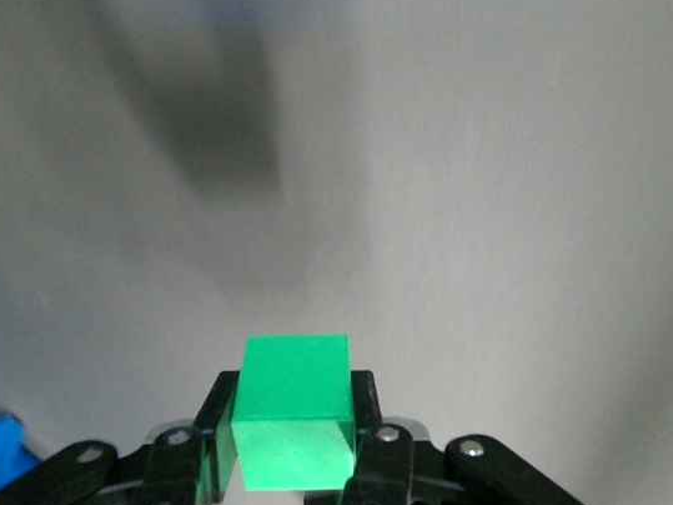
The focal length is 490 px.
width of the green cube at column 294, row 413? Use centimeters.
My estimate is 3 cm.

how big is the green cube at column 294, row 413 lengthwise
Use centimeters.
Looks like 5 cm.

